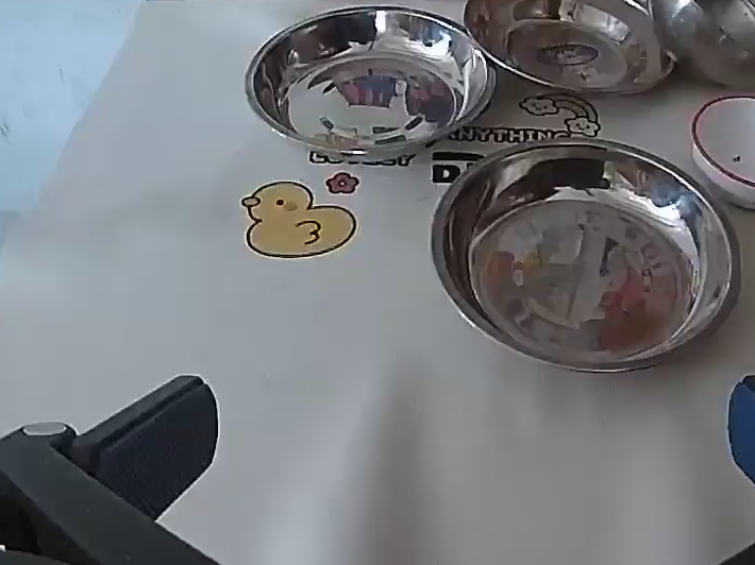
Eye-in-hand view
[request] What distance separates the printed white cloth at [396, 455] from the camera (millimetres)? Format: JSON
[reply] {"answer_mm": 345}
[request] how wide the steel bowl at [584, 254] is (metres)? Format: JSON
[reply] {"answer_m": 0.160}
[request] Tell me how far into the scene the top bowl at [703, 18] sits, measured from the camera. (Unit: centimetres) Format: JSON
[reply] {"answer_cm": 51.7}
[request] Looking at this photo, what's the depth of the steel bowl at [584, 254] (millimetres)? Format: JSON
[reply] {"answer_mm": 429}
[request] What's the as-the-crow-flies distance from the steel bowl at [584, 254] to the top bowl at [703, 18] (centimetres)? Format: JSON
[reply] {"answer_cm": 20.0}
